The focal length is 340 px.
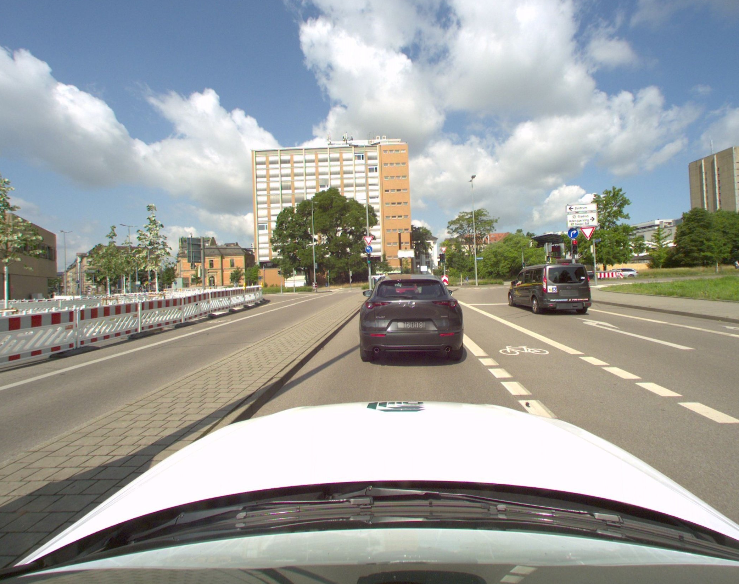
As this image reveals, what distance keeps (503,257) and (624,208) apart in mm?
23200

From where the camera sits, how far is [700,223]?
55.1 m

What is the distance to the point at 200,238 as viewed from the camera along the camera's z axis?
34341 mm

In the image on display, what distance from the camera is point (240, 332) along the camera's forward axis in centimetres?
1038

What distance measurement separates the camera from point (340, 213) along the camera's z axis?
232ft

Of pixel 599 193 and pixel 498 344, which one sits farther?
pixel 599 193

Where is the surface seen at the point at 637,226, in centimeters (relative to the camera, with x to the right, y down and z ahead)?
(4376, -1063, 5295)

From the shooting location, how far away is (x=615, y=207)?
5512 cm

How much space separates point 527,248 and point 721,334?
49.1 m

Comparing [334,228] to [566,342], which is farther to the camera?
[334,228]

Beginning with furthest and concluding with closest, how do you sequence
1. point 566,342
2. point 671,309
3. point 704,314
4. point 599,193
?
point 599,193 → point 671,309 → point 704,314 → point 566,342

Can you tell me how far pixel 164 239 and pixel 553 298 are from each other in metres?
19.8

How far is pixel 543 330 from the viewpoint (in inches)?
342

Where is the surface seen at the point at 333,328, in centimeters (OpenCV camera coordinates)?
(-92, 92, 907)

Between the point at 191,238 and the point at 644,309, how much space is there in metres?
35.5

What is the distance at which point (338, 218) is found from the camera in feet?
220

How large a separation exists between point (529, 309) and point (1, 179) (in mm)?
20417

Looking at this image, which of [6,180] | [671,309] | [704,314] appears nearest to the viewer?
[704,314]

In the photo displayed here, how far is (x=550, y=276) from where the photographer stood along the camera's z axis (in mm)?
11535

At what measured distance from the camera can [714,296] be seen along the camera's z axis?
1264 cm

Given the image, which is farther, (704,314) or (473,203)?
(473,203)

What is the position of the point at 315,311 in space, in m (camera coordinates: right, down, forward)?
(-2.25, 0.81, 14.90)

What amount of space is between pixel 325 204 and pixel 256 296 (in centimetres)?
4710
